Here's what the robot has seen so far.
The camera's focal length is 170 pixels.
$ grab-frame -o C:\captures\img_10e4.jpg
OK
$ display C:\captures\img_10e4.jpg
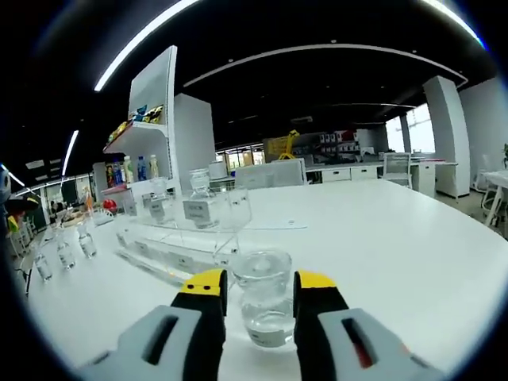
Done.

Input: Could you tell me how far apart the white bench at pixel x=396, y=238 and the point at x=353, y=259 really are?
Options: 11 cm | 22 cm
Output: 11 cm
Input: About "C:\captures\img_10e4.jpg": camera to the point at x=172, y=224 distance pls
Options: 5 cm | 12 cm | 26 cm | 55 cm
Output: 26 cm
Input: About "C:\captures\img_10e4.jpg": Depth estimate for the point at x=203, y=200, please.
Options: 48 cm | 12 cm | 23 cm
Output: 23 cm
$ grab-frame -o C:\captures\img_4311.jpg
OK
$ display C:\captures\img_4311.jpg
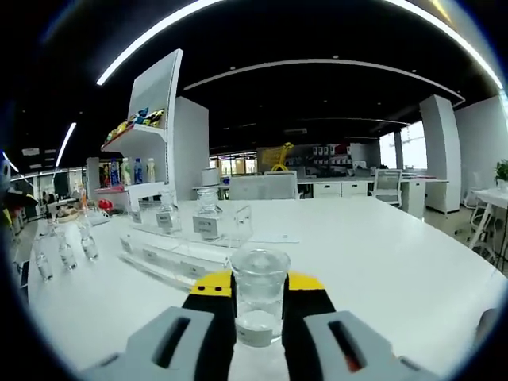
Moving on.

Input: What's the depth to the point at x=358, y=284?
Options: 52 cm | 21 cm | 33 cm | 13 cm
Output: 21 cm
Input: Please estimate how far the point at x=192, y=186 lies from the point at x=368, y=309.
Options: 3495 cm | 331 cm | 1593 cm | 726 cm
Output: 331 cm
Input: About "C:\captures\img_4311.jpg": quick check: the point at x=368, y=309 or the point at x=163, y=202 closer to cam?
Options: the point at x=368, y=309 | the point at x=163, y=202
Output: the point at x=368, y=309
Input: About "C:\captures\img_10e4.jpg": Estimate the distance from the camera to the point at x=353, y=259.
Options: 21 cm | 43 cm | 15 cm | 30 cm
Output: 21 cm
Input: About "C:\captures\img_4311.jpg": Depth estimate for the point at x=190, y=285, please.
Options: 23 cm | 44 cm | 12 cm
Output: 23 cm
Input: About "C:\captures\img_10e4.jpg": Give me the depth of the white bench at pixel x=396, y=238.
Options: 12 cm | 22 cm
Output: 22 cm
